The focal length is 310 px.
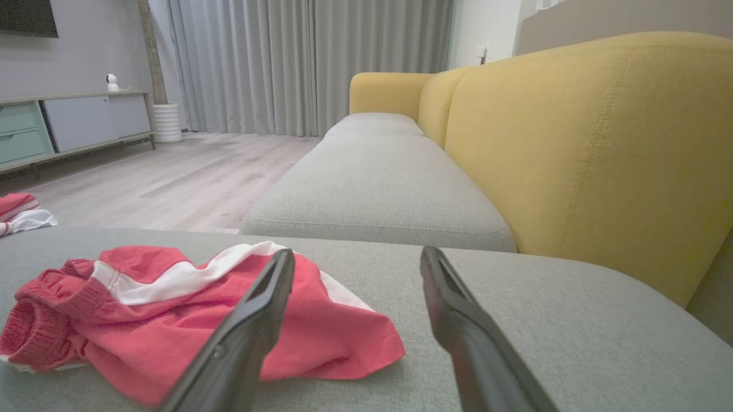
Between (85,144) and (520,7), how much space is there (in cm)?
276.6

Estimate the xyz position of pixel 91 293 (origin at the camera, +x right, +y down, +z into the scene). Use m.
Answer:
(-0.184, 0.058, 0.194)

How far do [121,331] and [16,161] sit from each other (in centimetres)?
233.6

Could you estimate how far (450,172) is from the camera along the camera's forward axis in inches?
35.04

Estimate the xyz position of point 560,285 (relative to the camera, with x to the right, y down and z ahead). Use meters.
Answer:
(0.224, 0.092, 0.362)

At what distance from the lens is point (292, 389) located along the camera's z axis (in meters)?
0.20

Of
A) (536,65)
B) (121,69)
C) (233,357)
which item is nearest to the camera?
(233,357)

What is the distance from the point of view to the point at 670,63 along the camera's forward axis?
0.45 meters

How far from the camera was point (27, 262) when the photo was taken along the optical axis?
1.117ft

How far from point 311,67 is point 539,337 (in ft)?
12.23

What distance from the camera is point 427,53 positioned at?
136.48 inches

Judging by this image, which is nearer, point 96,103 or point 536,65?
point 536,65

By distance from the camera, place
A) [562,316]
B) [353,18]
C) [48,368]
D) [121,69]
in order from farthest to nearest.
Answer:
[353,18], [121,69], [562,316], [48,368]

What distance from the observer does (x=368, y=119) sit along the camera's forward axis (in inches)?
84.62

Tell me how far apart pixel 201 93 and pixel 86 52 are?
129.7 cm

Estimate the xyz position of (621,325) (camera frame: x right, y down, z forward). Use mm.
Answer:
(246, 115, 296)

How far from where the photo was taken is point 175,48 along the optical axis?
3.46 meters

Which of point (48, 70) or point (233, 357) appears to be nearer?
point (233, 357)

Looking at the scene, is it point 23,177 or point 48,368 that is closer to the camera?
point 48,368

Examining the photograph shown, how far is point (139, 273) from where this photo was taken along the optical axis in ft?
0.77

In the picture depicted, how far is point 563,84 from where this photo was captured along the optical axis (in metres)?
0.59

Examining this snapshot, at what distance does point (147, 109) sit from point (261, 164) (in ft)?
4.04

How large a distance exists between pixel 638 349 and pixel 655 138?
1.175 feet
